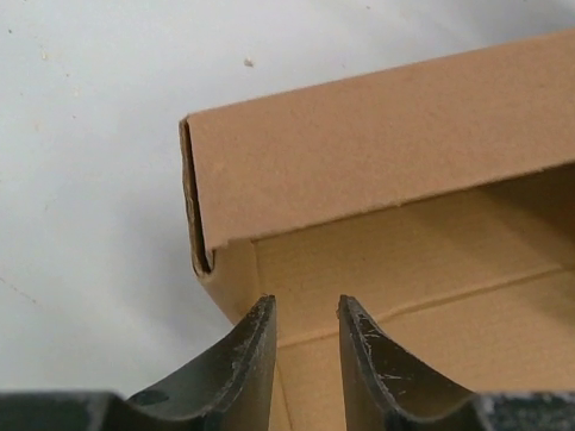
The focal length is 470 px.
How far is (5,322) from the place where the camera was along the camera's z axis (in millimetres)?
214

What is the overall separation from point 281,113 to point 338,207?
3.7 cm

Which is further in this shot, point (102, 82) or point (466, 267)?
point (102, 82)

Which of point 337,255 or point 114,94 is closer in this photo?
point 337,255

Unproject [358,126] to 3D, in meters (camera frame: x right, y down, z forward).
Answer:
(0.021, -0.025, 0.136)

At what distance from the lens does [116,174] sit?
23.6 centimetres

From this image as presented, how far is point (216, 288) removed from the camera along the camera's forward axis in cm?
13.1

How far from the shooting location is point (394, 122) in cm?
13.4

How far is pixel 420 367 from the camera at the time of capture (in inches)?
3.38

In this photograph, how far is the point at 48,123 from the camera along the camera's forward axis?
9.89 inches

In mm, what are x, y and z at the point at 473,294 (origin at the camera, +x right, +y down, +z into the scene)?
(82, 35, 199)

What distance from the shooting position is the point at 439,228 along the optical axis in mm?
211

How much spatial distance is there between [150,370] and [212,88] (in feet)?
0.469

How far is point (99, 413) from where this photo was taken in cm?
3.4

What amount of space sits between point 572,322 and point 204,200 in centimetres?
16.5

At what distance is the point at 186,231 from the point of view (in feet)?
0.724

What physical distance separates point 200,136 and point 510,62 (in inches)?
3.79

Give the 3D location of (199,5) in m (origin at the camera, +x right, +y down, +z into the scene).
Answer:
(-0.050, -0.118, 0.271)

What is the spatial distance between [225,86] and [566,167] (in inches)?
6.89

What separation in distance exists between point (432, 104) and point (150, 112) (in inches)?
6.32

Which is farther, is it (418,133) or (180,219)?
(180,219)

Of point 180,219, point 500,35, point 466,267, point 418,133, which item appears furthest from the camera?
point 500,35

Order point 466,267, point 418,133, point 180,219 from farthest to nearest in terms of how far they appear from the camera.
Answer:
point 180,219 > point 466,267 > point 418,133
